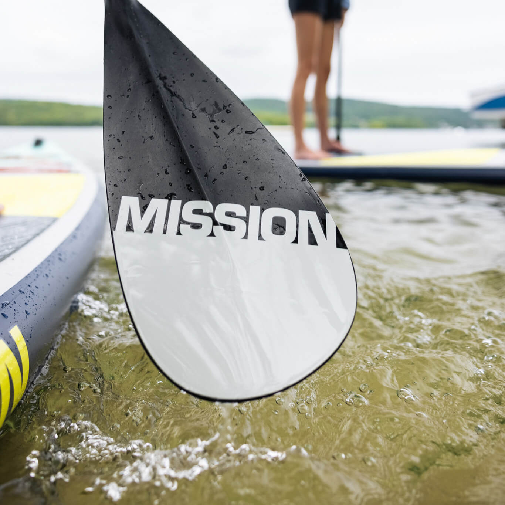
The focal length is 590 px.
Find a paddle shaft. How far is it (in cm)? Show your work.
Pixel: (339, 88)
Opposite edges: (339, 28), (339, 141)
Size in the image = 141 - 28 = 113 px
Actual size: about 51.0 cm
Depth = focal length * actual size / size in the image = 590 * 51.0 / 113 = 266.3 cm
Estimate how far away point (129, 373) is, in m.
1.078
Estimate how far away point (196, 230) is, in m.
1.064
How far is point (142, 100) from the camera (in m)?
1.101
